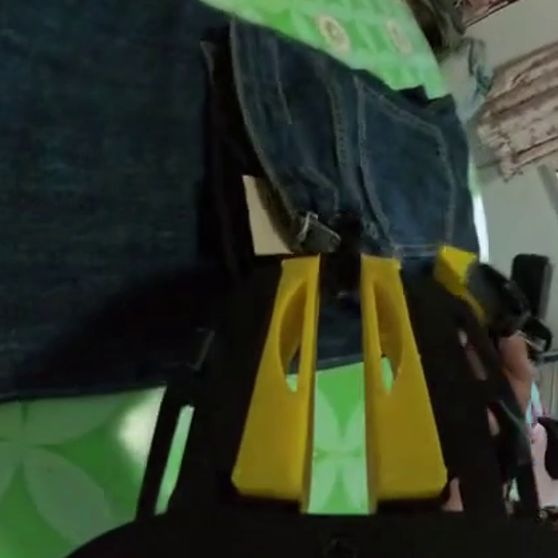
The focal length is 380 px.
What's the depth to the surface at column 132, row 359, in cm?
19.0 centimetres
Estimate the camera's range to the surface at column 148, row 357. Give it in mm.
196 millimetres
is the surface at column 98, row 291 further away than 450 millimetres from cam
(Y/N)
N
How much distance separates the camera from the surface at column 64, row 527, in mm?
152 millimetres
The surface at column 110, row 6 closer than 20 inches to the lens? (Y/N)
Y
